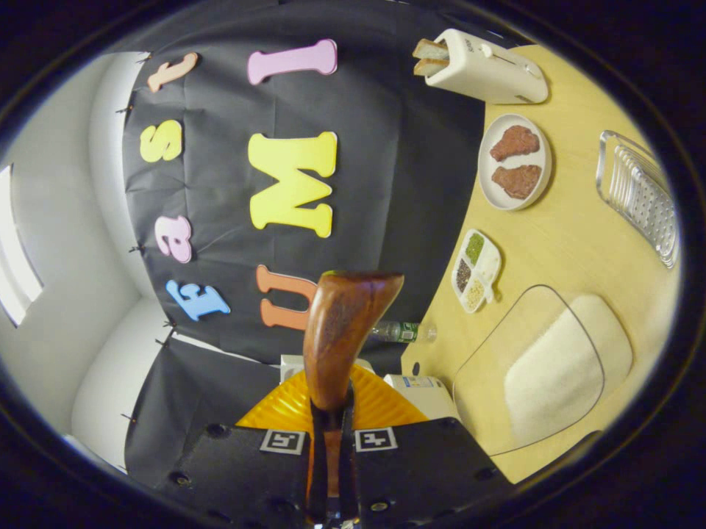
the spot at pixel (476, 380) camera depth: 37 centimeters.
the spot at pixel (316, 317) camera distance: 8 centimeters.
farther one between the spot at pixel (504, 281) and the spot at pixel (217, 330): The spot at pixel (217, 330).
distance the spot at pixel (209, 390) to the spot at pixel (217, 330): 50 centimeters.
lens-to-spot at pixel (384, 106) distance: 49 centimeters.
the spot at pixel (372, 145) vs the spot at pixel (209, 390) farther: The spot at pixel (209, 390).
